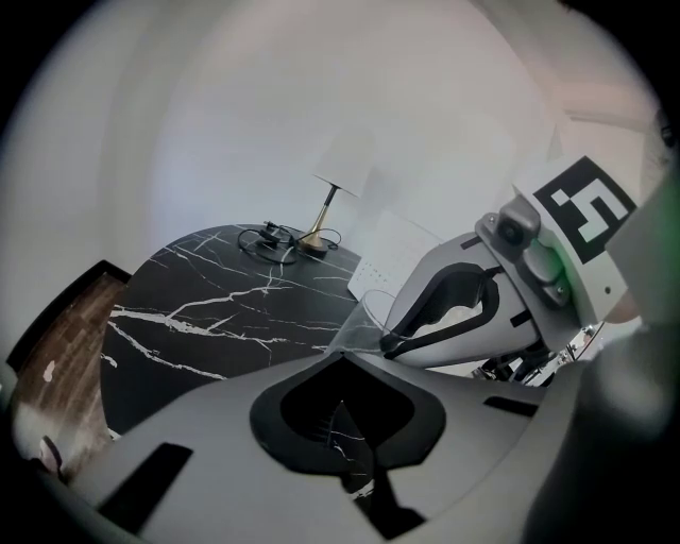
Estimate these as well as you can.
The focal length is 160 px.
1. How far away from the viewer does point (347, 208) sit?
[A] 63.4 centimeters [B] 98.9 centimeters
A
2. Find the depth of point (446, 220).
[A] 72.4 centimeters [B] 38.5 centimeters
A
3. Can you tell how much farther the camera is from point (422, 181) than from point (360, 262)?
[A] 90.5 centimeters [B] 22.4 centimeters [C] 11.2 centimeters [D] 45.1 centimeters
B
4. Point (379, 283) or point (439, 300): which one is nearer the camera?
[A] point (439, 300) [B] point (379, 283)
A
